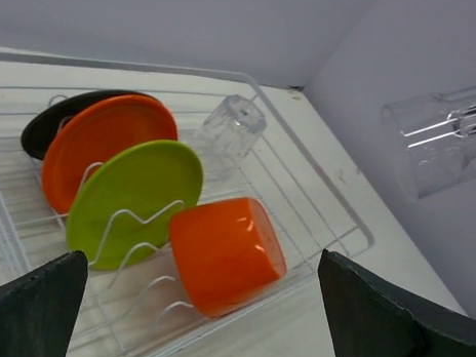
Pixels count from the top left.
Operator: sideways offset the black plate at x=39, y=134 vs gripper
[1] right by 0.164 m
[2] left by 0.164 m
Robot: 2
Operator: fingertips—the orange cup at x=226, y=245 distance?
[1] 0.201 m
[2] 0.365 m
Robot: 1
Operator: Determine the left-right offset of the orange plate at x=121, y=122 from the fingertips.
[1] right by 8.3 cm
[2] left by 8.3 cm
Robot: 2
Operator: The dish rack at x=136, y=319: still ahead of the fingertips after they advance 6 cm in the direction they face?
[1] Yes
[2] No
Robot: 1
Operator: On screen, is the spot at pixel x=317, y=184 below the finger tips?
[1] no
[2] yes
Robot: 1
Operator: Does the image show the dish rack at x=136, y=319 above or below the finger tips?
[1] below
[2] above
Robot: 1
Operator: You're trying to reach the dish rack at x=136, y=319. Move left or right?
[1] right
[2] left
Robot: 2
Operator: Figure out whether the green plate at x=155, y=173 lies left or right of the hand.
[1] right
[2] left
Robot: 2
